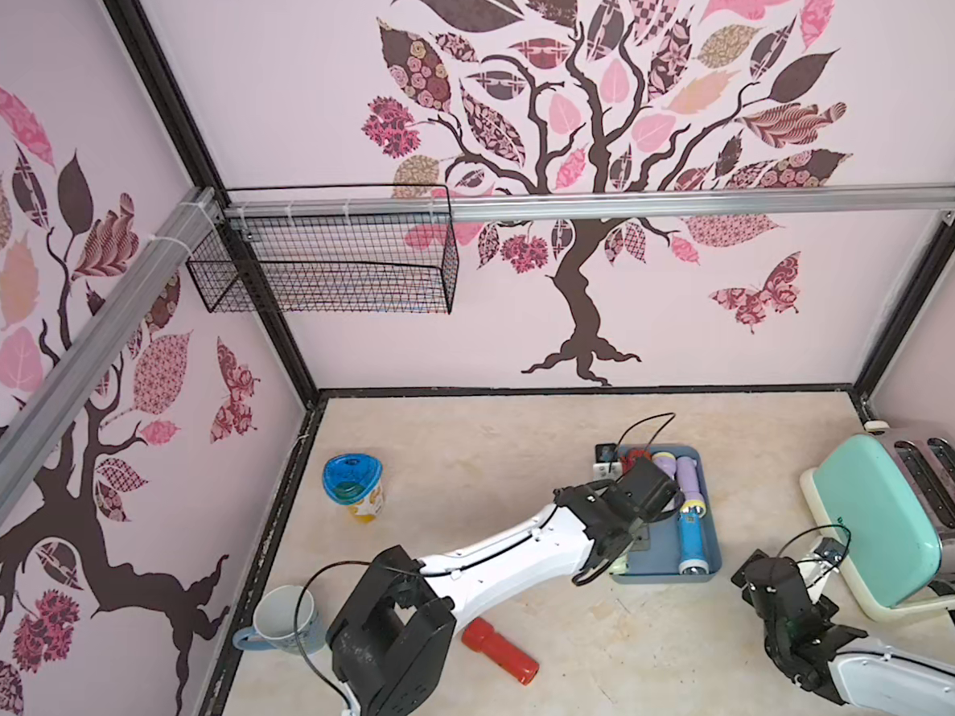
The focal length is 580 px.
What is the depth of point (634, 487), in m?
0.68
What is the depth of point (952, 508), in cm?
83.5
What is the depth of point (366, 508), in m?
0.98
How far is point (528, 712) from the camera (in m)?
0.83
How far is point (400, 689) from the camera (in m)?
0.48
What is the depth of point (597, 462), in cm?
79.4
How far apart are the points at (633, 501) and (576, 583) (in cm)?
13.2
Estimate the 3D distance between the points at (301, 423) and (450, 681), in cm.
67.6
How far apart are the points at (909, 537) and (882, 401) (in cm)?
53.3
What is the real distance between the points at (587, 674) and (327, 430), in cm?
71.7
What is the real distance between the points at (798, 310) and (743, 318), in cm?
11.0
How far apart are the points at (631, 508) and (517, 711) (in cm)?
37.7
